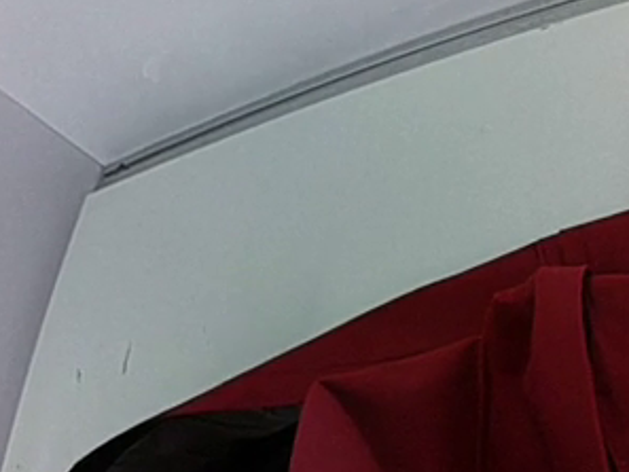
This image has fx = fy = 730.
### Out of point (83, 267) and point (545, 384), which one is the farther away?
point (83, 267)

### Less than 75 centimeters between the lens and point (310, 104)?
yes

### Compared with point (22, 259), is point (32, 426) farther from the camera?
no

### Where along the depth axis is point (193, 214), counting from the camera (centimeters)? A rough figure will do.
56 centimeters

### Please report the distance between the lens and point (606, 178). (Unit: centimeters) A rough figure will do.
34 centimeters

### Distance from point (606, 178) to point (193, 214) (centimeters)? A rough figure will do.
33 centimeters

